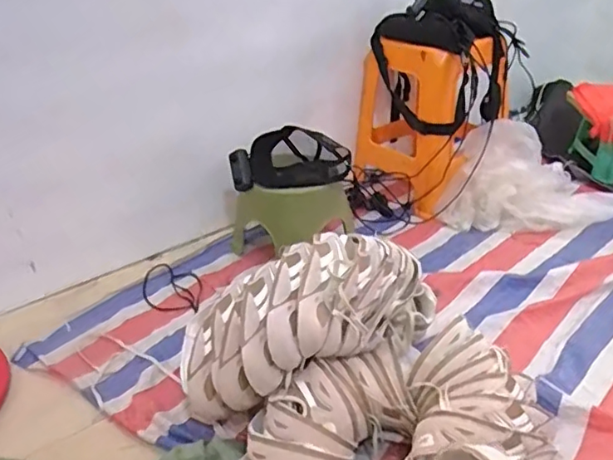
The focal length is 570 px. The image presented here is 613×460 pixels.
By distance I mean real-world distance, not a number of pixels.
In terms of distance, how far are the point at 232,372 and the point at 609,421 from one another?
657mm

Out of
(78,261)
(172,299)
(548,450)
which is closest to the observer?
(548,450)

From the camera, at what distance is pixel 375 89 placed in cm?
184.5

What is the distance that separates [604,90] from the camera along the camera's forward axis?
6.062 feet

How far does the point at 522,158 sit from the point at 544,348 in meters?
0.630

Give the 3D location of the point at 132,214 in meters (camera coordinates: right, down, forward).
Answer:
(-0.575, -0.051, 1.876)

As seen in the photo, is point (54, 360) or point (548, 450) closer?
point (548, 450)

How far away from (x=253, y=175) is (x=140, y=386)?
595mm

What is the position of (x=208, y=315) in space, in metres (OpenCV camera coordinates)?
(-0.181, 0.158, 1.050)

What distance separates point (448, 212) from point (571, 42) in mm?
1122

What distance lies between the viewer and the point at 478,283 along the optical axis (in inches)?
54.42

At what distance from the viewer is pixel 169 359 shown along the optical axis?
49.50 inches

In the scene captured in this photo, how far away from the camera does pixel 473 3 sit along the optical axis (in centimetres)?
159.9

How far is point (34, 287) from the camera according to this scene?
1.663 meters

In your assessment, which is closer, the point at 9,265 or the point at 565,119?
the point at 9,265

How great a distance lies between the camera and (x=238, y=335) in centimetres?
93.7

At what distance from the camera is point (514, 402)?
33.89 inches

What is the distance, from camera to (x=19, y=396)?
1.213 m

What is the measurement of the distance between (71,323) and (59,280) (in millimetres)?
299

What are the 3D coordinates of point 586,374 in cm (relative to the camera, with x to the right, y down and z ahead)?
(55.3, 28.6, 112.0)

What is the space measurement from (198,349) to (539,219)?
1037 mm

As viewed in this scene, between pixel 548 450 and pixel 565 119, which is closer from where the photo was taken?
pixel 548 450

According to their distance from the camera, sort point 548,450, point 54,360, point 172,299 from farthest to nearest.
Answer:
point 172,299 > point 54,360 > point 548,450
